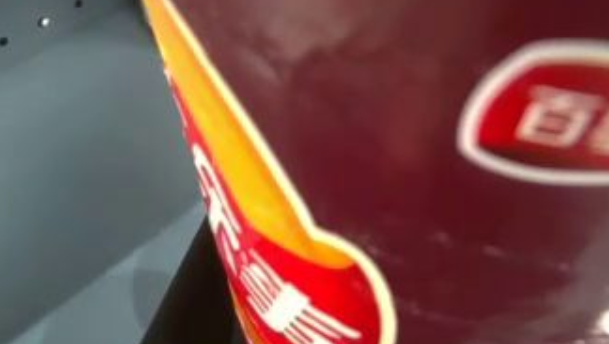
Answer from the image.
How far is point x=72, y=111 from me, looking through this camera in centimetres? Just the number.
32.6

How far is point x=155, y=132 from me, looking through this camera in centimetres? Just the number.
31.8

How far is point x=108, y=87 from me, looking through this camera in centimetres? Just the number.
33.8

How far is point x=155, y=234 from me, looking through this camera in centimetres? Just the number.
27.6

